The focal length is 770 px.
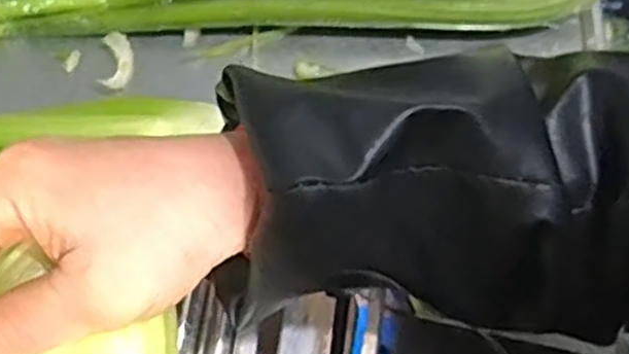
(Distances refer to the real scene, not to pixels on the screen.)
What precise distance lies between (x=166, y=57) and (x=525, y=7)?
0.254m

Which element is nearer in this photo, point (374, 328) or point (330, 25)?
point (374, 328)

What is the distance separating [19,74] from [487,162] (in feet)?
1.259

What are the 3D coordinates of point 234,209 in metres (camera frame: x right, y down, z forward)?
(-0.026, 0.011, 0.250)

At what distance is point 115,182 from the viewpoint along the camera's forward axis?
239 mm

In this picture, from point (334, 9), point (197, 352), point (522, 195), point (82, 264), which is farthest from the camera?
point (334, 9)

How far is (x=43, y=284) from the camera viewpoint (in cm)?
23.5

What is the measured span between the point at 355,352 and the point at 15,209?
0.145 metres

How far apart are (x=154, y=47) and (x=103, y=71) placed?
0.042 metres

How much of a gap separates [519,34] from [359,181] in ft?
1.193

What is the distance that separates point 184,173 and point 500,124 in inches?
4.11

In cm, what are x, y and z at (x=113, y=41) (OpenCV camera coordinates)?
(-14.1, -9.5, 53.1)

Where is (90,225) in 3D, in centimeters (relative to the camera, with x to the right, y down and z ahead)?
(-6.9, 1.5, 23.4)

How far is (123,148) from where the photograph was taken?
0.813 feet

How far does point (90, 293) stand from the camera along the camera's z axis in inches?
9.09

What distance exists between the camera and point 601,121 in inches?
10.94

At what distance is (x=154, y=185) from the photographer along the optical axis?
9.49 inches

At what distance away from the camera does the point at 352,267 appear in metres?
0.254

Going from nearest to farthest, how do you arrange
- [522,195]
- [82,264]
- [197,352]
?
[82,264]
[522,195]
[197,352]

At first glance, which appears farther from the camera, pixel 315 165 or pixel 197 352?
pixel 197 352

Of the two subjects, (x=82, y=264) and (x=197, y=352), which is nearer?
(x=82, y=264)

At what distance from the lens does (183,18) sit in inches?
21.01

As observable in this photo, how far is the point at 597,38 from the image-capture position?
1.944ft
